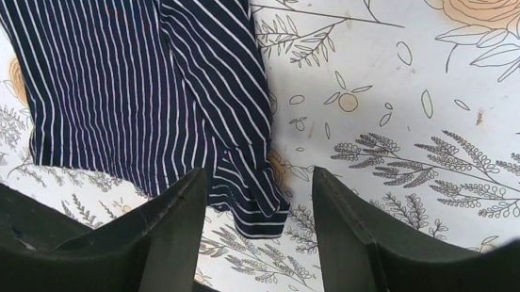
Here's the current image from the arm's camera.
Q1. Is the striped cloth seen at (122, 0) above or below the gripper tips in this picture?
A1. above

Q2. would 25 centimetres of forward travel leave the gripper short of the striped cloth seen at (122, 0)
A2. nope

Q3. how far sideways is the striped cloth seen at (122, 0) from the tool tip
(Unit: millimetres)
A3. left by 75 millimetres

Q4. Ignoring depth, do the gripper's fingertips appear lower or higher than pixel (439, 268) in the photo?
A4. higher

